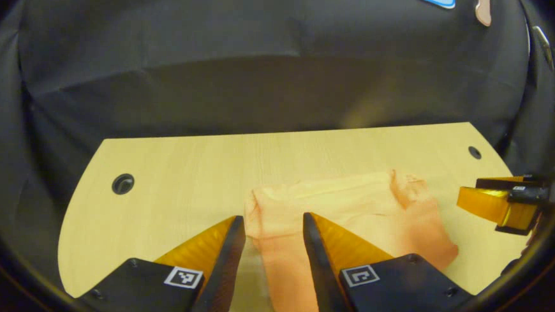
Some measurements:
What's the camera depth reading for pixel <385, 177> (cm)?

About 41.4 cm.

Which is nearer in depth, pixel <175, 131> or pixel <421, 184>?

Pixel <421, 184>.

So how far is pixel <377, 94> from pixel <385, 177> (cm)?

About 23.6 cm.

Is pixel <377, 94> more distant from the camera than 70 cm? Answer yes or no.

No.

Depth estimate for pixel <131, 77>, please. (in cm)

About 35.3 cm.

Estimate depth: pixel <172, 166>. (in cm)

About 42.7 cm.

